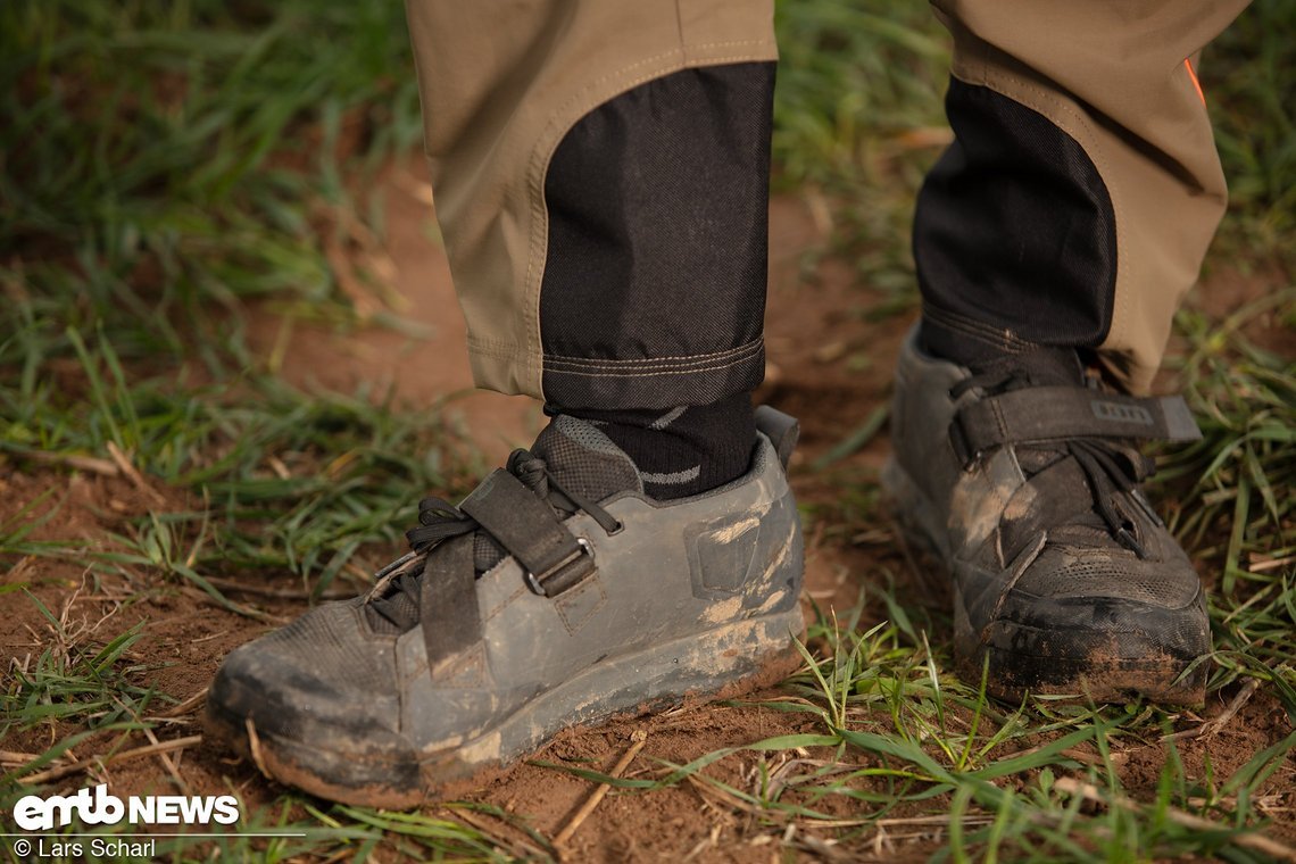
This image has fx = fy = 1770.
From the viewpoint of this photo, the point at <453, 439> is 115.6 centimeters away.
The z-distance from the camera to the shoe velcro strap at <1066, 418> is 89.7 centimeters.
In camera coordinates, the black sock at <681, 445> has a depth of 83.0 centimeters.
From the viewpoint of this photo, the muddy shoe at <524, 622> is 78.8 centimeters away.
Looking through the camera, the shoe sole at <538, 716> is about 80.4 centimeters away.
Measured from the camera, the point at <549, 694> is 80.7 centimeters away.
